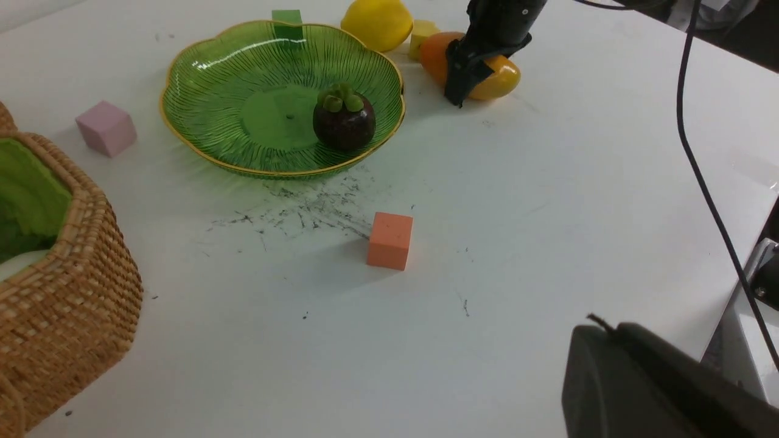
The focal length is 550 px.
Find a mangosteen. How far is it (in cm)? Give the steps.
Position in the image: (344, 116)
Endpoints: (344, 83), (344, 151)
Size in the image = 151 - 83 = 68 px
Actual size ≈ 6.5 cm
Distance = focal length · actual size / size in the image = 550 · 6.5 / 68 = 52.6 cm
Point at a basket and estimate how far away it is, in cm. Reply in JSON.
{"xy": [71, 298], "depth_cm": 34.1}
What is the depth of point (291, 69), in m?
0.644
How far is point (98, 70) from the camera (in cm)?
63.0
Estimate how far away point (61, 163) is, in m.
0.382
